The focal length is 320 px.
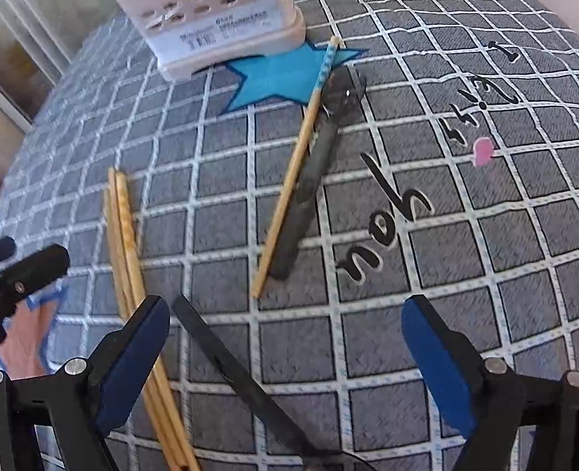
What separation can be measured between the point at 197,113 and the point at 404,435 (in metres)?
0.27

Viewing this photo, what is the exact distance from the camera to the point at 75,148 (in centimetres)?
28.8

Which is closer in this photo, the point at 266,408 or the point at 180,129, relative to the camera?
the point at 266,408

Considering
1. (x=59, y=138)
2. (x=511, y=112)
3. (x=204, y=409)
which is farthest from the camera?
(x=59, y=138)

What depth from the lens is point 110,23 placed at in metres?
0.47

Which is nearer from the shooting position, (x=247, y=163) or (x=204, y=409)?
(x=204, y=409)

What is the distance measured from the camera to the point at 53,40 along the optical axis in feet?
1.69

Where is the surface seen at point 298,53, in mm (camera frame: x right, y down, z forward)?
(9, -165, 260)

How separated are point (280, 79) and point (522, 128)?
0.20 m

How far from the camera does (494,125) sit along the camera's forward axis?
7.12 inches

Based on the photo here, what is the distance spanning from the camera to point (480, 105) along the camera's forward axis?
0.619 feet

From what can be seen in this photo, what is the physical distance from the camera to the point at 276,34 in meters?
0.25

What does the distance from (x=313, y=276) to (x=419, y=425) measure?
9.6 centimetres

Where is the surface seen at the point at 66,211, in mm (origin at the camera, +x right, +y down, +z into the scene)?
(-205, -19, 245)

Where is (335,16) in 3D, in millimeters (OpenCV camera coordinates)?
(49, -226, 277)

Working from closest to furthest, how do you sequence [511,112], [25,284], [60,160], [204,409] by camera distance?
1. [25,284]
2. [204,409]
3. [511,112]
4. [60,160]

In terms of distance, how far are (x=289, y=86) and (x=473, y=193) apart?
16.3 cm

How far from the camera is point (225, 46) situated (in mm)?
257

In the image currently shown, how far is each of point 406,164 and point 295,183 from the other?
0.07 metres

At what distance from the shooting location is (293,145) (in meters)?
0.21

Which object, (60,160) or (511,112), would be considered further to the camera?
(60,160)

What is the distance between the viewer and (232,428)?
145mm

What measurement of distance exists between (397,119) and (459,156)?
1.97 inches
